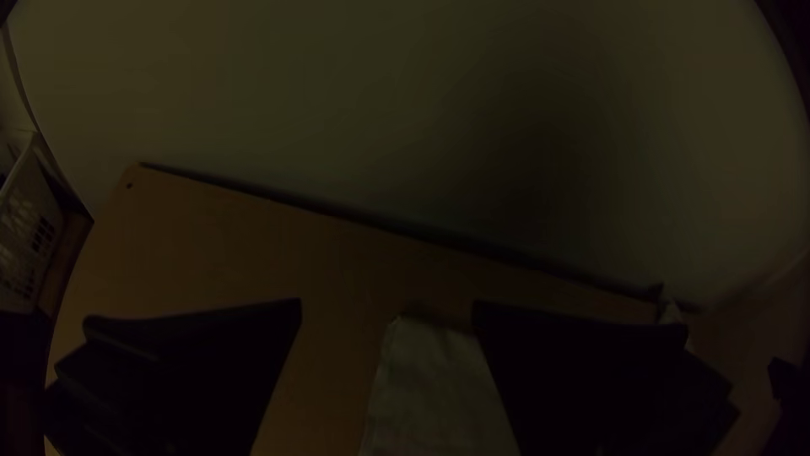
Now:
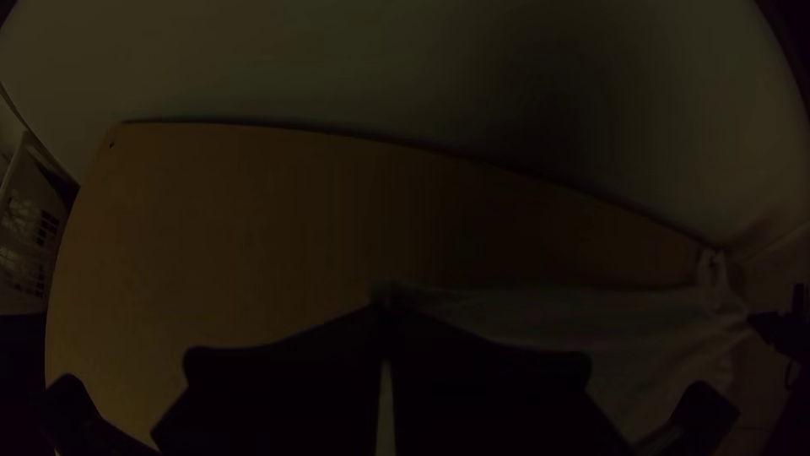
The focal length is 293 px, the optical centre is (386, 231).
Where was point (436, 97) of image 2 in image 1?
[428, 195]
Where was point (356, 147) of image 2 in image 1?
[357, 231]
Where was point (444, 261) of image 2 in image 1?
[423, 332]
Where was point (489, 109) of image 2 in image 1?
[471, 206]
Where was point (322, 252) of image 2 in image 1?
[326, 319]
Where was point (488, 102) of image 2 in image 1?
[471, 202]
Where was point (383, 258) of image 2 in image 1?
[375, 328]
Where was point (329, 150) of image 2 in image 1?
[334, 232]
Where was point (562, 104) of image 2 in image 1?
[534, 203]
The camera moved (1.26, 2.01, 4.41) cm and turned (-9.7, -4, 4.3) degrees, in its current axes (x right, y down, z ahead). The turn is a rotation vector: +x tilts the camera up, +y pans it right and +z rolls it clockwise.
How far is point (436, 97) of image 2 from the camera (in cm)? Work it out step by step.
In image 1: (428, 195)
Lens distortion: too large to triangulate
Depth by eye ≈ 18.5 cm
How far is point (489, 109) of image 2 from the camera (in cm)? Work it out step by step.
In image 1: (471, 206)
Lens distortion: too large to triangulate
Depth by eye ≈ 18.7 cm
